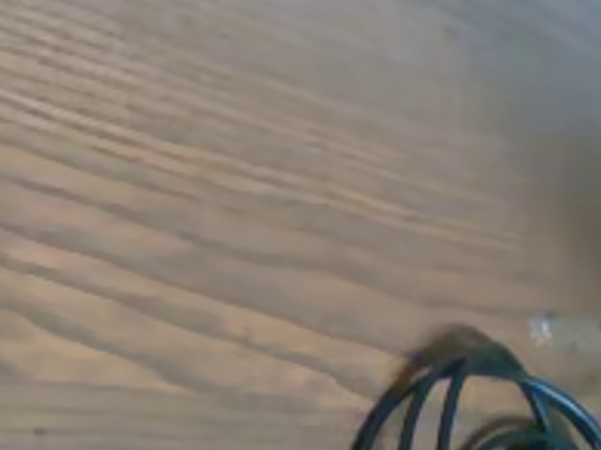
<question>Please tell me the depth of the point at (x=402, y=87) as seen from the camera.</question>
<answer>Approximately 46.9 cm</answer>
<question>From the camera's point of view, is the point at (x=251, y=161) or the point at (x=32, y=414) farther away?</question>
<answer>The point at (x=251, y=161)</answer>
<question>need distance the point at (x=343, y=319) to the point at (x=32, y=414)</question>
<answer>Approximately 14.7 cm</answer>
<question>So which is further, the point at (x=343, y=319) or the point at (x=183, y=420)?</question>
<answer>The point at (x=343, y=319)</answer>
